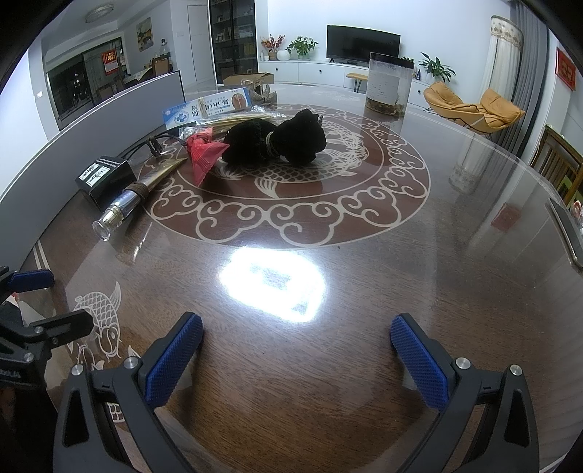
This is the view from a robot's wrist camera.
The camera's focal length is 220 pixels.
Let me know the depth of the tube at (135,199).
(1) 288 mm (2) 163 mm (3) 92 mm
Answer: 2
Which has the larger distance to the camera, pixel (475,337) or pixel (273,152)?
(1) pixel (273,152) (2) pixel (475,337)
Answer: 1
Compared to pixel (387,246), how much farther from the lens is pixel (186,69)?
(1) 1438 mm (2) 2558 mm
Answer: 2
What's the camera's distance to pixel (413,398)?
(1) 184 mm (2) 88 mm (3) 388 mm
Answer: 2
